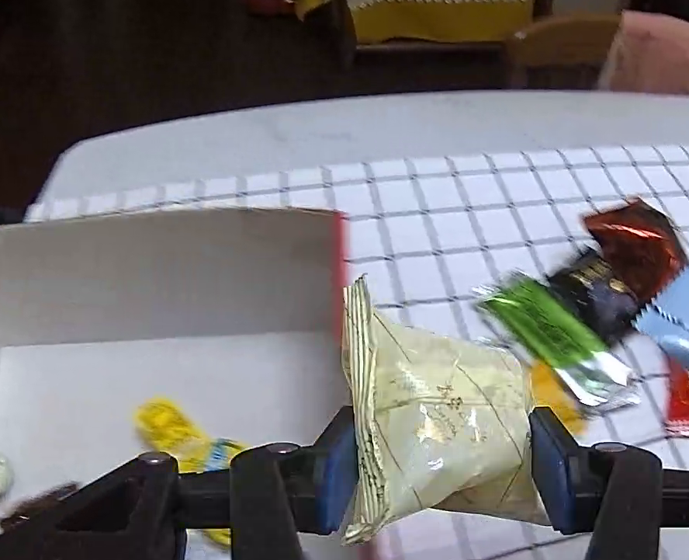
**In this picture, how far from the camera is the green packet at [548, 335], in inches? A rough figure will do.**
Somewhere near 14 inches.

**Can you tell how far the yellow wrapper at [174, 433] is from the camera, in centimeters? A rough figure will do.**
Estimated at 32 centimeters.

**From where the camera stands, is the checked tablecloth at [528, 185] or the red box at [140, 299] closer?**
The red box is closer to the camera.

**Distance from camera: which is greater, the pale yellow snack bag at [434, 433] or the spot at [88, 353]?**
I'd go with the spot at [88, 353].

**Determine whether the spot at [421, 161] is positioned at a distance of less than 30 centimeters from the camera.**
Nope.

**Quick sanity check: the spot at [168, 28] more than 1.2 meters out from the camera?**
Yep.

